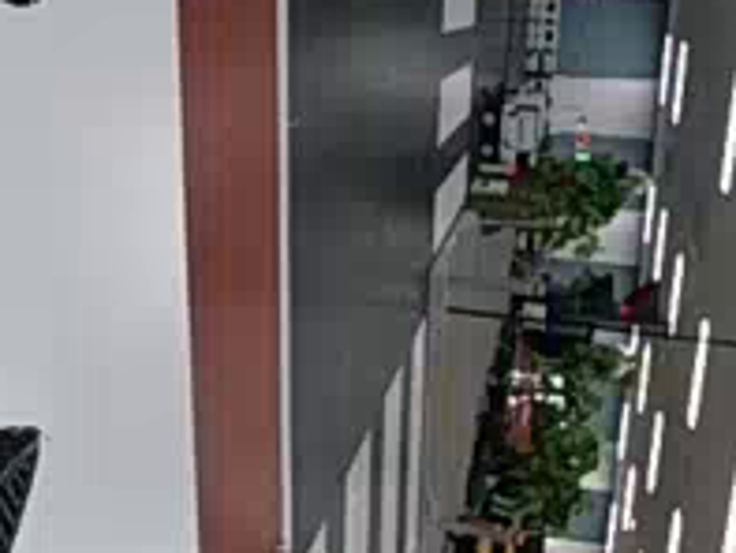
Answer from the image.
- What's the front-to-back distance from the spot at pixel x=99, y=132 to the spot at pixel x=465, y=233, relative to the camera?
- 7.97 m
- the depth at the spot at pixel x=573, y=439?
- 11.52 m
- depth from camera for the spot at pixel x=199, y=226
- 2.68 m
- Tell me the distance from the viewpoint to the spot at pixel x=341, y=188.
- 4.14 m
